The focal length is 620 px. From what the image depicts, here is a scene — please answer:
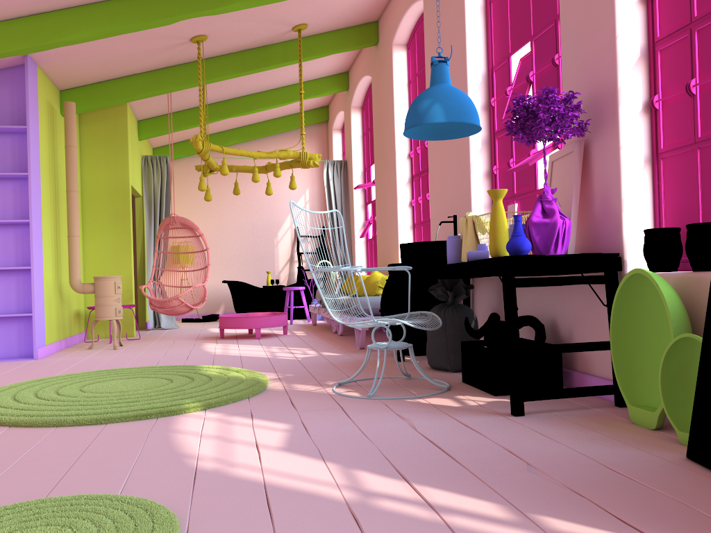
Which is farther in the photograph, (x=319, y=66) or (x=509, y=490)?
(x=319, y=66)

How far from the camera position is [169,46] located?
7.01 m

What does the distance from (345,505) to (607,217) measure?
2.29 meters

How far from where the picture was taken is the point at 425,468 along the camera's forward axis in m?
2.34

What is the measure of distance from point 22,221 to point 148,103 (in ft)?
10.8

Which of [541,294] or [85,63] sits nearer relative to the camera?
[541,294]

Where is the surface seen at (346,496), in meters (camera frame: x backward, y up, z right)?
(-2.06, -0.75, -0.03)

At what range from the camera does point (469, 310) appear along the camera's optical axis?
469 cm

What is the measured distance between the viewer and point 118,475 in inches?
92.8

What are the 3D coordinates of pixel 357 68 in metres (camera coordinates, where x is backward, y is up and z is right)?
(-9.53, 3.18, 0.03)

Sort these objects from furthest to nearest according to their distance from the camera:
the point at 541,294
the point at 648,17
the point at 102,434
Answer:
the point at 541,294 → the point at 648,17 → the point at 102,434

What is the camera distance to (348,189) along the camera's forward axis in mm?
10495

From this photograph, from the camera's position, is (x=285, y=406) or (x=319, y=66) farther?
(x=319, y=66)

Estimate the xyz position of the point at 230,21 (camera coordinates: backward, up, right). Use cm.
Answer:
(-684, 280, -139)

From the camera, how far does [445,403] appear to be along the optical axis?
137 inches

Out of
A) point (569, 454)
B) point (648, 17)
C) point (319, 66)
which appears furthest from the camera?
point (319, 66)

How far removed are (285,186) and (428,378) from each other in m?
8.78

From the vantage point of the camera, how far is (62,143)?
7.44 m

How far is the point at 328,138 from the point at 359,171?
241 centimetres

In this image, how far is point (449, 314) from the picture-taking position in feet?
15.2

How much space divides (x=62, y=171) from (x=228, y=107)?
317 cm

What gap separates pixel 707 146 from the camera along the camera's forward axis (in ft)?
9.81

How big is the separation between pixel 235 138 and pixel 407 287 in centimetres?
743
